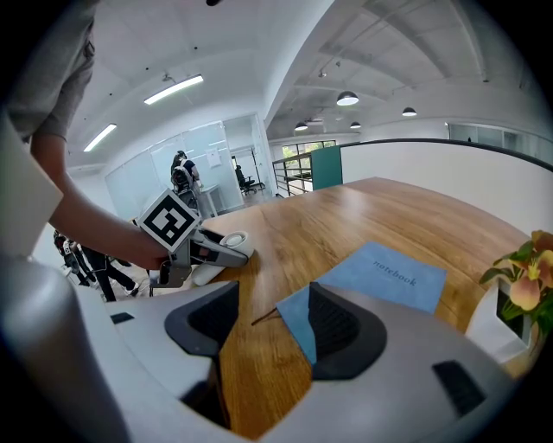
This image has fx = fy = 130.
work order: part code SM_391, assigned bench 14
Query: Estimate depth: the notebook at (384, 281).
Result: about 142 millimetres
Query: How far is point (345, 133) from the point at (236, 238)?
Result: about 7353 millimetres
Query: How far are point (212, 176) and the notebook at (384, 281) from each other?
Result: about 3809 millimetres
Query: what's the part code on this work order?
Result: the part code is SM_391.
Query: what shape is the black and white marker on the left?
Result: it's a square, tilted so it looks like a diamond.
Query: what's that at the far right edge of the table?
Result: it's a plant with orange-yellow flowers in a white pot.
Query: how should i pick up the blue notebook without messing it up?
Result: grip it gently by an edge and keep it closed and flat so the cover and pages don't bend.
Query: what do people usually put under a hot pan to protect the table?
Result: a trivet
Query: Tell me the distance from the viewpoint to the point at (236, 238).
Result: about 273 millimetres
